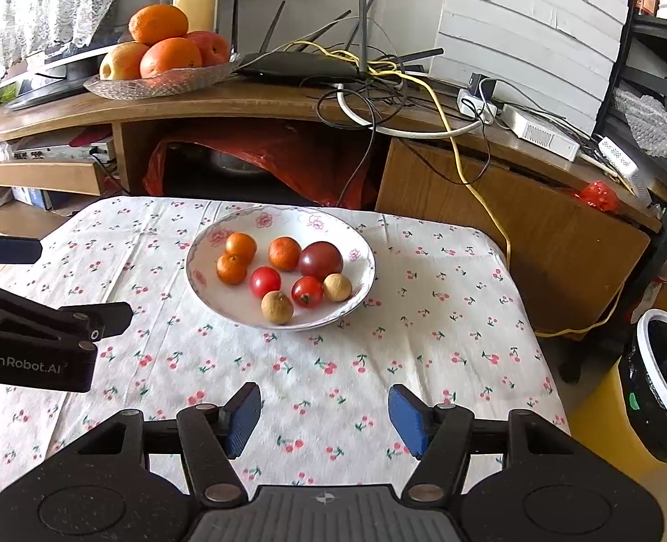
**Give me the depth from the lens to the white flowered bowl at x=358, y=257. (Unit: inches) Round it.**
14 inches

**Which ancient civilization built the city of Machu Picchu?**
The Inca

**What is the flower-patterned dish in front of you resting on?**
A cherry-print tablecloth

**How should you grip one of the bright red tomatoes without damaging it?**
Close the jaws slowly and squeeze only lightly, since a ripe tomato can bruise or burst.

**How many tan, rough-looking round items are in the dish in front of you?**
There are two of them.

